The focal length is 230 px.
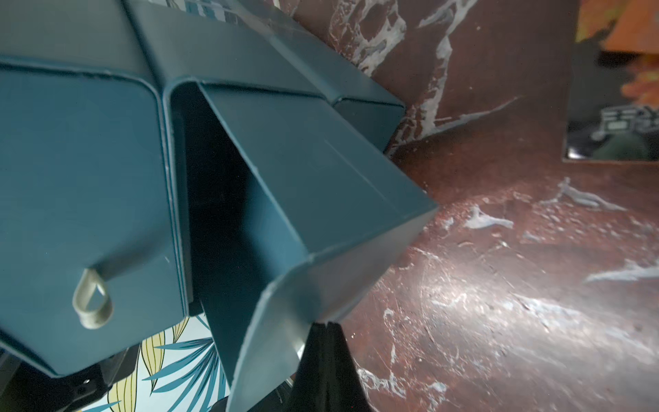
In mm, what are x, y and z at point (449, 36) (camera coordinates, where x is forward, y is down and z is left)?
(143, -96, -78)

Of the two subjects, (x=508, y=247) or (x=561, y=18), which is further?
(x=508, y=247)

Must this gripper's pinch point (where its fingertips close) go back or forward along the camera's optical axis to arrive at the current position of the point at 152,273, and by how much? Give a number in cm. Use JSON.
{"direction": "forward", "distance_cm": 3.9}

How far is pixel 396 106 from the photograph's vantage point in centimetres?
15.9

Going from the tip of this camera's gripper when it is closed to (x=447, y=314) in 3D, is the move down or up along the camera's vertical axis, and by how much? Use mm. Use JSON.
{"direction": "down", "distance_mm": 29}

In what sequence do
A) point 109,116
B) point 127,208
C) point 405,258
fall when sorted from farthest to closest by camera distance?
point 405,258
point 127,208
point 109,116

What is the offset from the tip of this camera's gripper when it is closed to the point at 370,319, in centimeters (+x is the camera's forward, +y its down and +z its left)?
(15.0, 6.4, -4.9)

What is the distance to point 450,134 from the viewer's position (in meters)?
0.153

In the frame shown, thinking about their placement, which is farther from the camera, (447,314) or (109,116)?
(447,314)

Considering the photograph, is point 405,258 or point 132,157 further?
point 405,258

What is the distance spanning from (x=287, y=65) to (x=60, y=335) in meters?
0.185

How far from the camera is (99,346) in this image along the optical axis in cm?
15.0

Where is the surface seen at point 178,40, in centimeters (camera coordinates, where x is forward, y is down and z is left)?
(10.0, -6.5, 6.3)

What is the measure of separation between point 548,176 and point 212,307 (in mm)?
248

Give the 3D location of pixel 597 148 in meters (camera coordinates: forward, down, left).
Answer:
(0.096, -0.021, -0.114)

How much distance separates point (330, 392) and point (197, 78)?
0.339 ft

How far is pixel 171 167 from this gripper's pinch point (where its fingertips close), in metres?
0.091

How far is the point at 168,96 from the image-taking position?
0.079m

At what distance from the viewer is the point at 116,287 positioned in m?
0.124

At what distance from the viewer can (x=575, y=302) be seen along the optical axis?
121 millimetres

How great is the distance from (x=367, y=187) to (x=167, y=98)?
0.244 ft

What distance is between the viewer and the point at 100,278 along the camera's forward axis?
0.110 m

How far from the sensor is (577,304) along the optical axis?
0.120m

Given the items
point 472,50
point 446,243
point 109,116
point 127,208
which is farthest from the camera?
point 446,243

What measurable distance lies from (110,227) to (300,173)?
0.297ft

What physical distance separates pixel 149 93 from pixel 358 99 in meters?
0.099

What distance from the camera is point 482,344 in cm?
16.1
